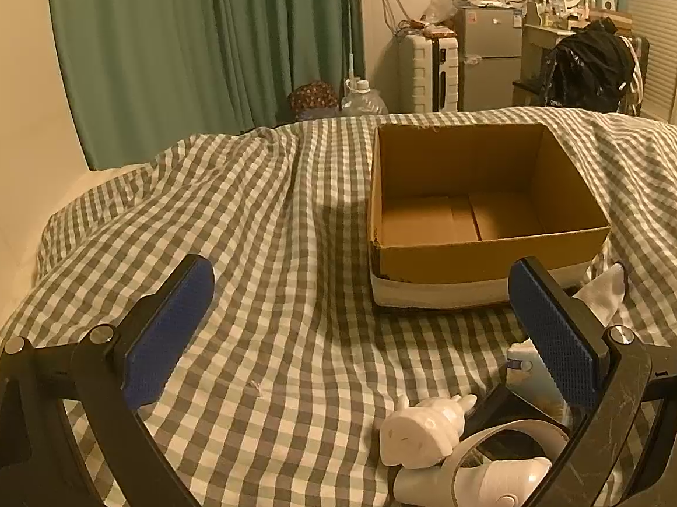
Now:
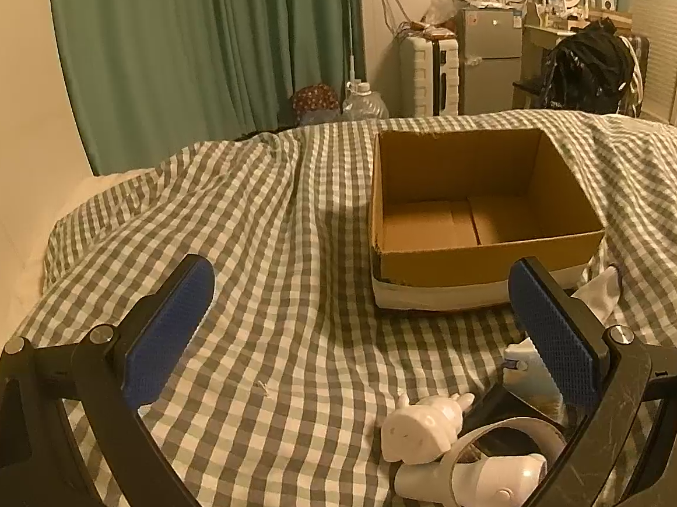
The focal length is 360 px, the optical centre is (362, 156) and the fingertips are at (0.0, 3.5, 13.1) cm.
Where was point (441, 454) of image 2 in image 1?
[442, 458]
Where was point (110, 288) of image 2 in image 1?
[100, 282]
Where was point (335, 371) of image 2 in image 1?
[332, 371]
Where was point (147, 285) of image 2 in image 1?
[138, 279]
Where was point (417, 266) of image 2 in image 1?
[417, 262]
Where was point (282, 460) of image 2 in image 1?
[276, 464]
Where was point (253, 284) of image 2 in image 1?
[247, 280]
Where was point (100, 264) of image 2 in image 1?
[90, 258]
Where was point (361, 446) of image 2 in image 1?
[358, 449]
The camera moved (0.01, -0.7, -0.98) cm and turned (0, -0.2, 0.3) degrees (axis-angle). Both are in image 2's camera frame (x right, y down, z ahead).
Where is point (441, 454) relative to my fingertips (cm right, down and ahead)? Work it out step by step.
In image 1: (442, 458)
Lens distortion: too large to triangulate
Depth by eye ≈ 17.5 cm
Right of the camera ≈ 5.3 cm
Down from the camera ≈ 20.1 cm
From the fingertips = (right, down, depth) − fingertips = (5.3, 20.1, 17.5) − (0.0, 3.5, 13.1) = (5.3, 16.6, 4.4) cm
Between the fingers? no
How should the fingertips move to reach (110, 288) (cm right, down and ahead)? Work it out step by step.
In image 1: (100, 282)
Lens distortion: too large to triangulate
Depth by eye ≈ 22.7 cm
Right of the camera ≈ -20.7 cm
Down from the camera ≈ 10.8 cm
From the fingertips = (right, down, depth) − fingertips = (-20.7, 10.8, 22.7) − (0.0, 3.5, 13.1) = (-20.7, 7.3, 9.6) cm
Between the fingers? no
